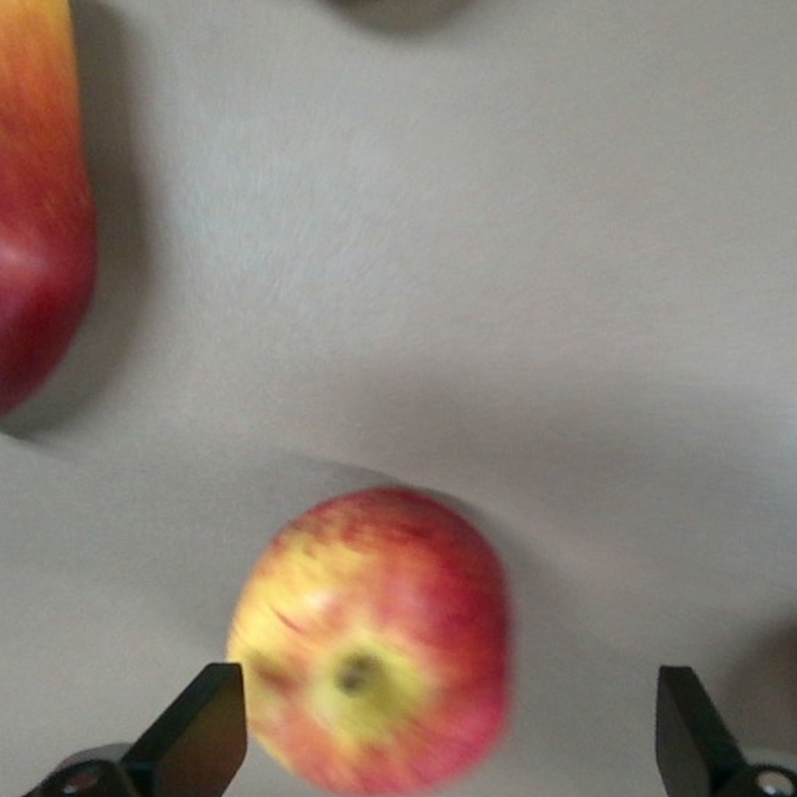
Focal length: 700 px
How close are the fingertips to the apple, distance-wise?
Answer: Around 0.028 meters.
